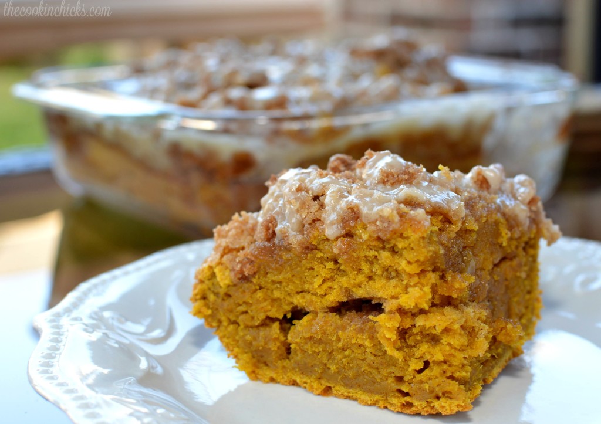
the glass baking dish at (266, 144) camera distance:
523 mm
